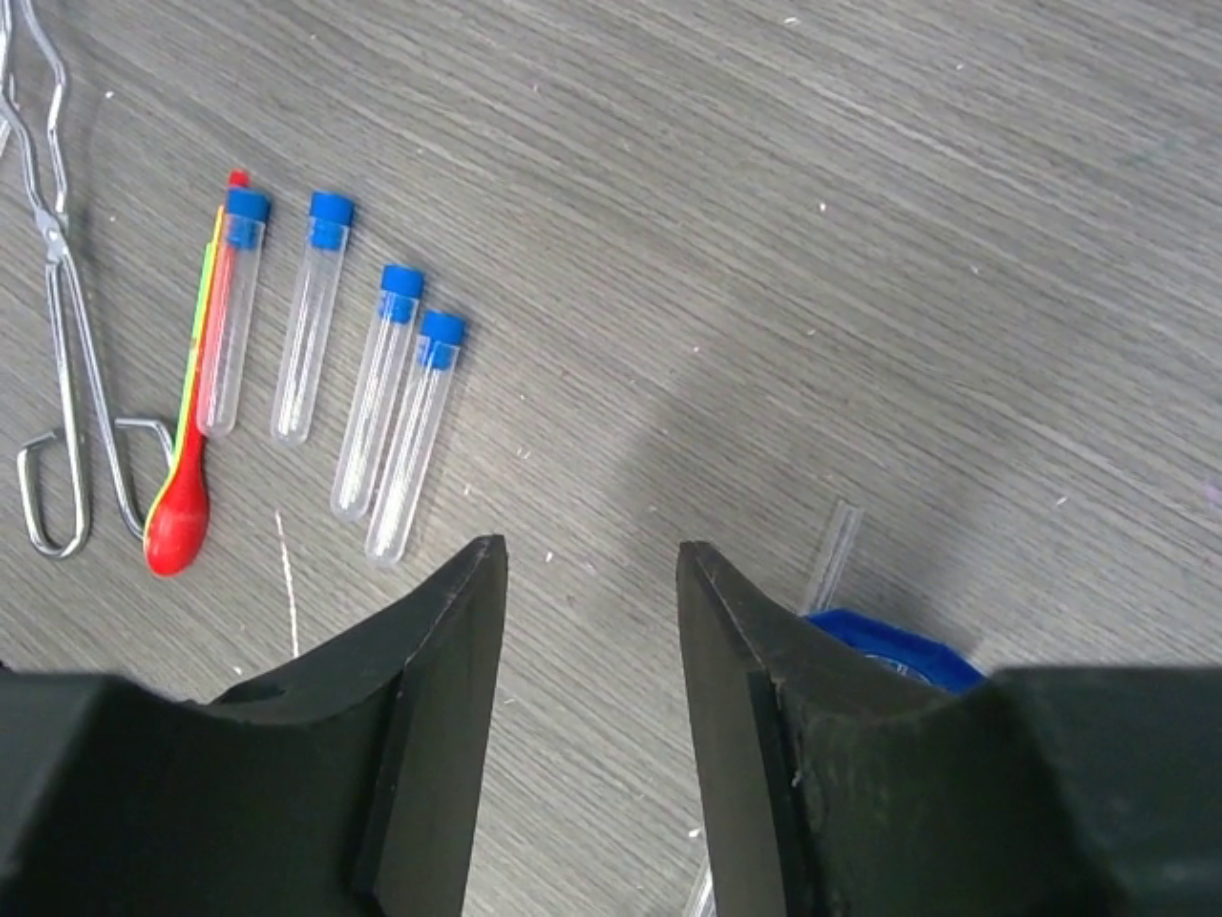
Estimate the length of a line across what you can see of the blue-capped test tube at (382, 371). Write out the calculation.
Physical size ≈ 8.7 cm
Edges: (347, 521), (407, 268)
Size in the image = √((407 − 347)² + (521 − 268)²) = 260 px
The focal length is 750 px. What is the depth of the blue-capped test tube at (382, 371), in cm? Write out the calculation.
Depth = focal length × physical size ÷ size in the image = 750 × 8.7 ÷ 260 = 25.1 cm
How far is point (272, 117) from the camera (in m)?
0.257
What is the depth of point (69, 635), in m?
0.290
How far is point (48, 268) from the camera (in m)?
0.275
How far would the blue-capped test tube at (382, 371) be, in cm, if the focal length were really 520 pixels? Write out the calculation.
Depth = focal length × physical size ÷ size in the image = 520 × 8.7 ÷ 260 = 17.4 cm
